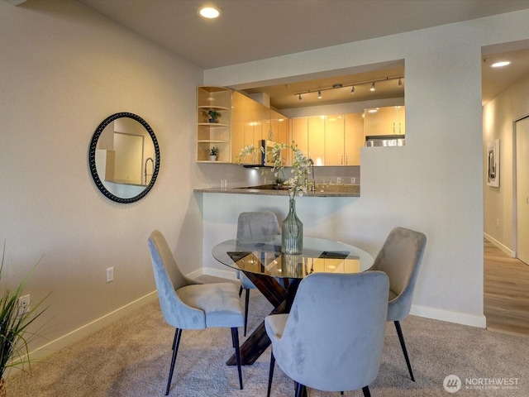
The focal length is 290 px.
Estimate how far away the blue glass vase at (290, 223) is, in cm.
203.7
